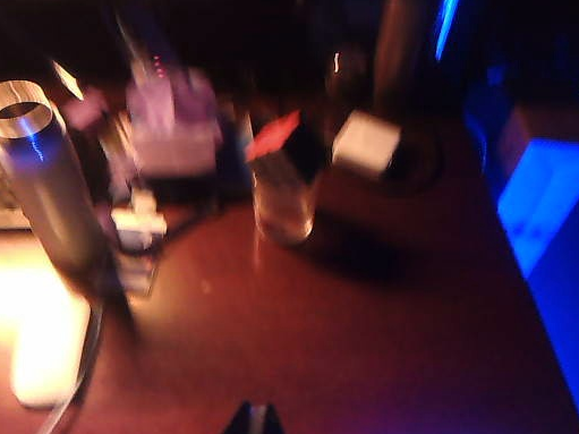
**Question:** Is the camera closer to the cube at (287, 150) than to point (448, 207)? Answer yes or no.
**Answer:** yes

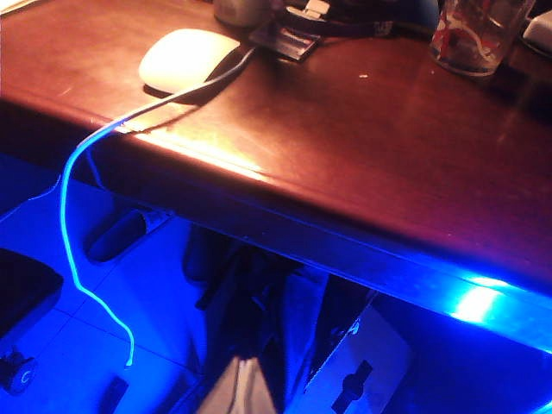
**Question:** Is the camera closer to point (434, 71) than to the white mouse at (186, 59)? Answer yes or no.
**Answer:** no

